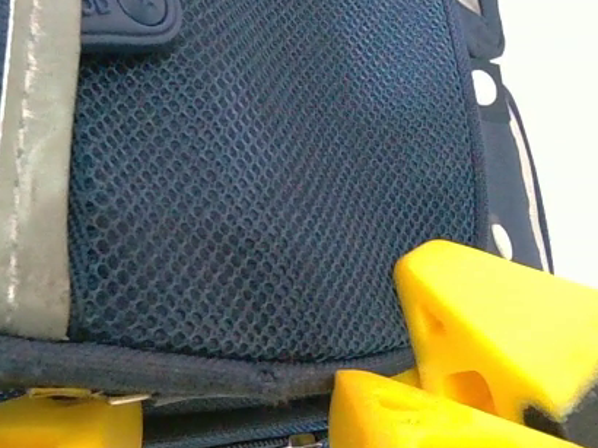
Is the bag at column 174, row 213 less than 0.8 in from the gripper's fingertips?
nope
